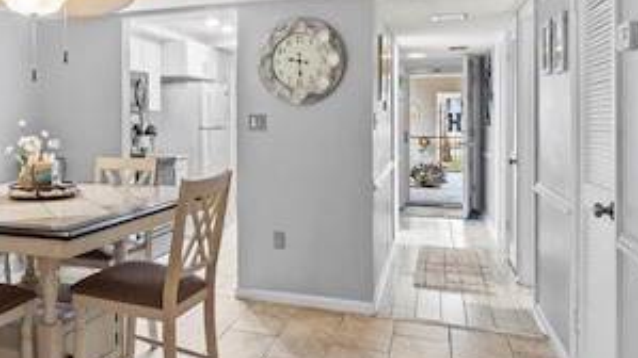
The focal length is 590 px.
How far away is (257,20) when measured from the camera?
414 centimetres

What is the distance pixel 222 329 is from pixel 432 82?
872 centimetres

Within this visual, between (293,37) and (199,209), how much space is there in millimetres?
2099

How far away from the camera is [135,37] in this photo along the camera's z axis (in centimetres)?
524

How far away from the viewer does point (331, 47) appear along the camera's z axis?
13.2 ft

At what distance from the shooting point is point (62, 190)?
276 centimetres

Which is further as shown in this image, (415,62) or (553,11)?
(415,62)

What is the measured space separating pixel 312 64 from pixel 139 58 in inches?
83.0

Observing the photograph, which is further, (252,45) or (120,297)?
(252,45)

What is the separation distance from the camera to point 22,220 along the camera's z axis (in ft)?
6.77

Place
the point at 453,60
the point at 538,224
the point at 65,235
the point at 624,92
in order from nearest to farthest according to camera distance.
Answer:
the point at 65,235 → the point at 624,92 → the point at 538,224 → the point at 453,60

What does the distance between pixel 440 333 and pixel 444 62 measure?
6.09 meters

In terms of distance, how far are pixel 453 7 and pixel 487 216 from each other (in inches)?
148

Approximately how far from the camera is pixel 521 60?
465cm

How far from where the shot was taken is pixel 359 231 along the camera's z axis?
161 inches

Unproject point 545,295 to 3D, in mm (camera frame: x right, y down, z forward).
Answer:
(1259, 656, 3937)

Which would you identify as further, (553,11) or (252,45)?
(252,45)

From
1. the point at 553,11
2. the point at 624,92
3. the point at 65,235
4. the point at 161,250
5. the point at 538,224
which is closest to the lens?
the point at 65,235

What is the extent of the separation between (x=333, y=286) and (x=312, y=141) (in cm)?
98

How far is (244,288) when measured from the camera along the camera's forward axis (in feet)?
14.1

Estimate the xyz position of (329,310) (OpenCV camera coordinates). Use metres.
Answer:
(0.03, 0.86, 4.15)

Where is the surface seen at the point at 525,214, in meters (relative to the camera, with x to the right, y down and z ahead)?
(1.38, 0.22, 4.62)

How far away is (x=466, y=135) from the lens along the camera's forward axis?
807 centimetres
